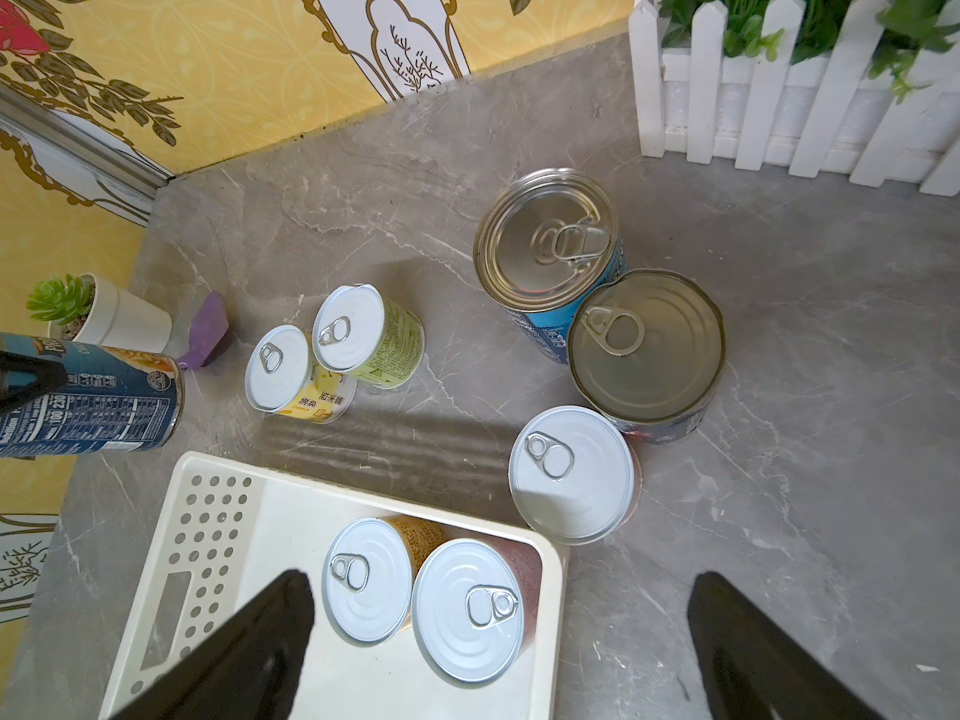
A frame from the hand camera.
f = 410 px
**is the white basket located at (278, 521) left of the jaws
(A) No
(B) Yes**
(B)

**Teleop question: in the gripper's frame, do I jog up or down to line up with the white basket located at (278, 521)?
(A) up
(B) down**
(B)

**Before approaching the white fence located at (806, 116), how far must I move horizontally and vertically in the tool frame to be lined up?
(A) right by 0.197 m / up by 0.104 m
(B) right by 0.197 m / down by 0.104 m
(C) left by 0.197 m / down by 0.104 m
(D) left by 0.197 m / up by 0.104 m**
(A)

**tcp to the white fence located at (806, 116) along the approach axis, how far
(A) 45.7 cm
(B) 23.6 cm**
(B)

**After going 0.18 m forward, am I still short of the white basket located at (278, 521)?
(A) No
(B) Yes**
(B)

